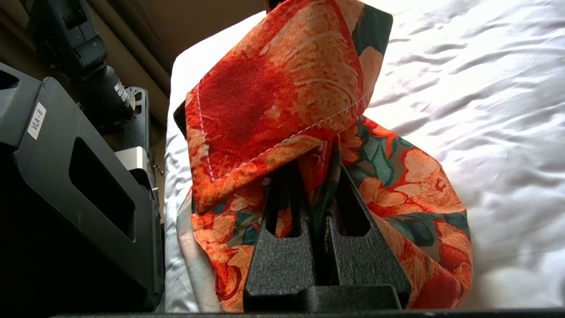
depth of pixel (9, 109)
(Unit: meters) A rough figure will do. It's roughly 0.22 m from the lens.
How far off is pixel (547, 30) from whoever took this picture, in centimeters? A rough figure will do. It's about 41 cm away.
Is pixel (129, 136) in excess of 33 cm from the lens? Yep.
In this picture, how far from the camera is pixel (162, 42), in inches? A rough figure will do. It's 50 in away.
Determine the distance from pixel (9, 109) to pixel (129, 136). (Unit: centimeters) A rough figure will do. Somewhere around 35 cm.
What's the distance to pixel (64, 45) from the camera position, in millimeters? 467 mm or so.
